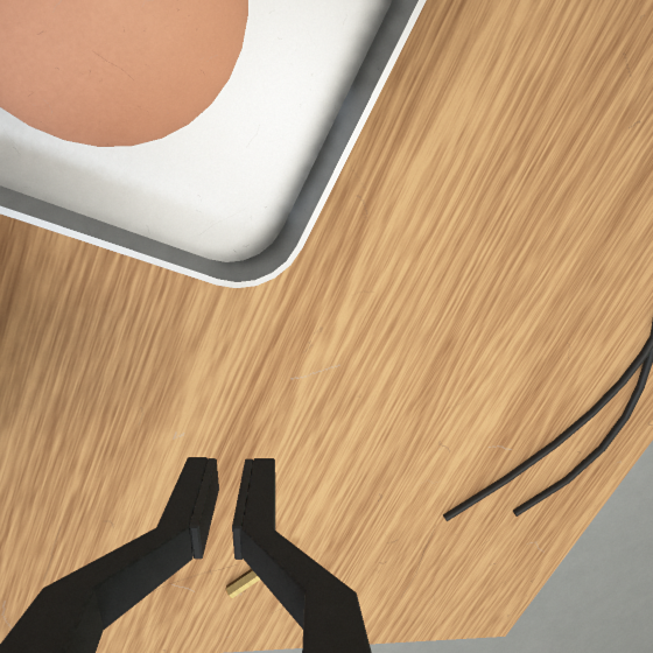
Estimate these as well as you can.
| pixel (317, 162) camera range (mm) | 193 |
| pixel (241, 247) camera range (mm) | 201 |
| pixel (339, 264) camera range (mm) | 222 |
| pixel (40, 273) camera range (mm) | 185 |
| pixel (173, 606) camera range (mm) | 282 |
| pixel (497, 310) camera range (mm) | 262 |
